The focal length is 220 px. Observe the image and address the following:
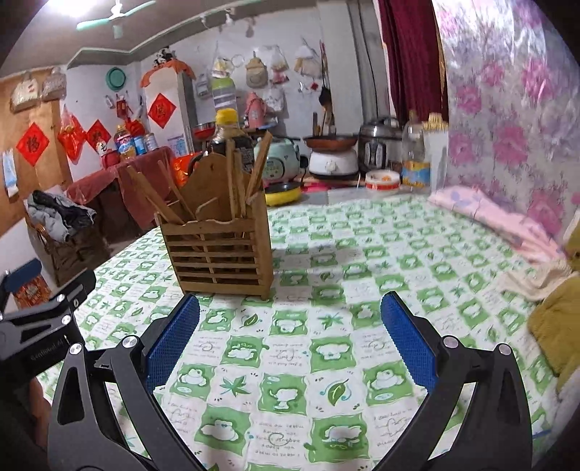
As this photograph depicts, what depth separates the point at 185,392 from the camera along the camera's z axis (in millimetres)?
157

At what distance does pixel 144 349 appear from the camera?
62mm

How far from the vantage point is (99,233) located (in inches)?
65.04

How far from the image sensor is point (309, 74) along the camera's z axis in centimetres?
195.7

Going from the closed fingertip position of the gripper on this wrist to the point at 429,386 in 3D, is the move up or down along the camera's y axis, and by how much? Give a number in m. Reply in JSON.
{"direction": "down", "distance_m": 0.018}

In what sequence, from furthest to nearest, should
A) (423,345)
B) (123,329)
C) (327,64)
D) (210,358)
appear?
1. (327,64)
2. (123,329)
3. (210,358)
4. (423,345)

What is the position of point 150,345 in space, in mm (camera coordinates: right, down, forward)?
(-53, 44, 65)

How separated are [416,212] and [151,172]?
2.016 m

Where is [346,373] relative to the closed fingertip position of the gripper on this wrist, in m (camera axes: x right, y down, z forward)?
(0.051, 0.096, 0.044)

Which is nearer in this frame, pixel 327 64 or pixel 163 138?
pixel 327 64

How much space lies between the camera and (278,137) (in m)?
0.943

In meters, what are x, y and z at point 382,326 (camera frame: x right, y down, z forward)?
(0.103, 0.106, 0.219)

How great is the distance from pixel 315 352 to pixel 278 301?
0.322 feet

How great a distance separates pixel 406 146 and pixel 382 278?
58.3 centimetres

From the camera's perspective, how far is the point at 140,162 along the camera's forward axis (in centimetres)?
150.3

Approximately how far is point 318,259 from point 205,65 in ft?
9.185

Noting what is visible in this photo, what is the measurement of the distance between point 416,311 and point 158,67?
298.3 cm

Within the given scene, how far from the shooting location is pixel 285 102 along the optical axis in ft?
7.113

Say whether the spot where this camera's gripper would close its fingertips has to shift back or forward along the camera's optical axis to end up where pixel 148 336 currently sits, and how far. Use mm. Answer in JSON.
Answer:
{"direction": "back", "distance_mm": 59}

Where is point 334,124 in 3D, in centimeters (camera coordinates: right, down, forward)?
(45.4, -112.1, 211.5)

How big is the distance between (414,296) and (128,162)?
192.5cm

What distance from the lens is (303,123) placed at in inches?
89.71

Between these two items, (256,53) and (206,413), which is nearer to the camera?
(206,413)

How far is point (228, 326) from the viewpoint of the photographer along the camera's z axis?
248 millimetres

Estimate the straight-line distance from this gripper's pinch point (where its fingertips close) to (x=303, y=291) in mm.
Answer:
179

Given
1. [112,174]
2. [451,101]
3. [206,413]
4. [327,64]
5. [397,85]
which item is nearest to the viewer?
[206,413]

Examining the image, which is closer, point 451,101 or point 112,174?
point 451,101
